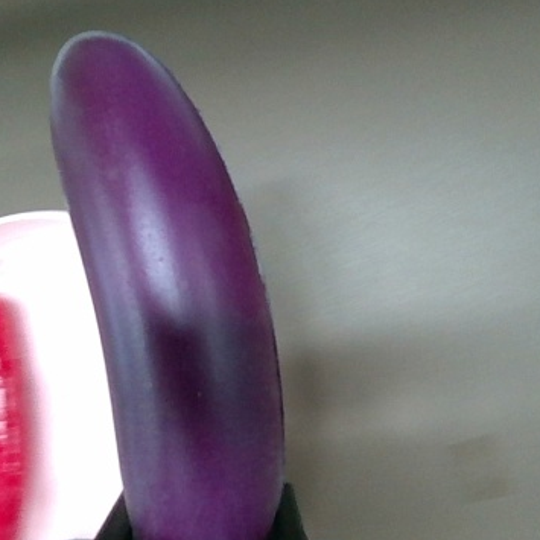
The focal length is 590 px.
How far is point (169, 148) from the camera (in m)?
0.11
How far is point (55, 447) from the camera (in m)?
0.30
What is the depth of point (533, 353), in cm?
27.0
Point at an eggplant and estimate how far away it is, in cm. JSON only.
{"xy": [154, 206], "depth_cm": 10.4}
